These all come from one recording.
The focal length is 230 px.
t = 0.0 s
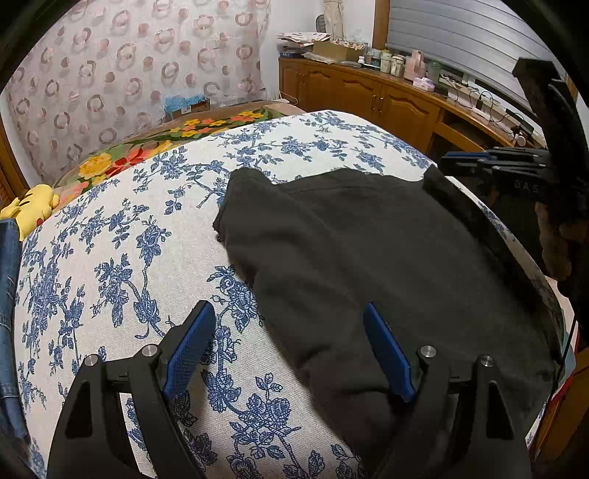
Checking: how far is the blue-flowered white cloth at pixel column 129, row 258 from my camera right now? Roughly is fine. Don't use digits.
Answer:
one hundred thirty-four millimetres
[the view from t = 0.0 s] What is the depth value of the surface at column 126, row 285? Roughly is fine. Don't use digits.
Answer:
one hundred twenty-two millimetres
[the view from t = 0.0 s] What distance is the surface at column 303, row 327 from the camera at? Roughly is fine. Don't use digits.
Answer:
ninety-three millimetres
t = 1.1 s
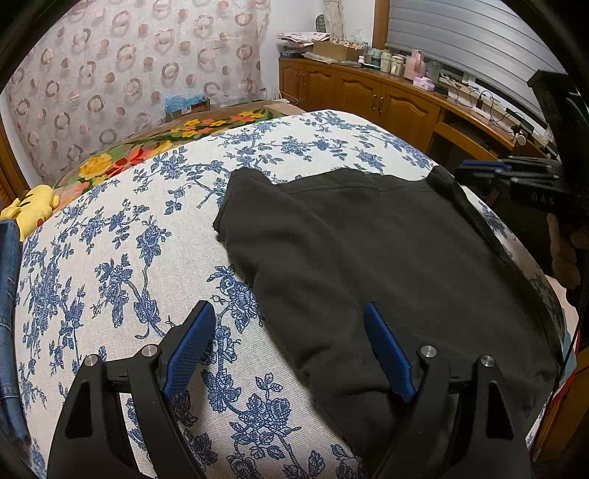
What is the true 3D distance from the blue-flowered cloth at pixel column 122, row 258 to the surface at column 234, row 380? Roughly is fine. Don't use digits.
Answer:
one hundred eighteen millimetres
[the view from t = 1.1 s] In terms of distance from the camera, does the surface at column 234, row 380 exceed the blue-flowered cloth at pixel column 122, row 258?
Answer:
no
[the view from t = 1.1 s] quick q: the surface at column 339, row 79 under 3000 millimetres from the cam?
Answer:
yes
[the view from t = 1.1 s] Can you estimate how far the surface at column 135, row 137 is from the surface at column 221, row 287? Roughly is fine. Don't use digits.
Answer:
one thousand two hundred forty-three millimetres
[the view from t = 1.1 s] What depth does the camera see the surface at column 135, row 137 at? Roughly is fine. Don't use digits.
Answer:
eight hundred ninety-six millimetres
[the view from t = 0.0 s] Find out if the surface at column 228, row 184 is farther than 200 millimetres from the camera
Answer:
no
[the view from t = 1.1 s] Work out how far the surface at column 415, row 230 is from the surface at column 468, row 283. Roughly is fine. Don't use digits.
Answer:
fifty-seven millimetres
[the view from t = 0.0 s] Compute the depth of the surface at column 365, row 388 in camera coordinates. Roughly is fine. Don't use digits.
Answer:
seventy-three millimetres
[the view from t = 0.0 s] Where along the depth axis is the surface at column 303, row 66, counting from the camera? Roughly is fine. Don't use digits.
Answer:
one thousand three hundred thirty-seven millimetres
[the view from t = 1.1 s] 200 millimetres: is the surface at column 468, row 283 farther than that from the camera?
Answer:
no
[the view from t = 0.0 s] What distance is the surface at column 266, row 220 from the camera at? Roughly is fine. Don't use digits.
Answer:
one hundred twenty-five millimetres
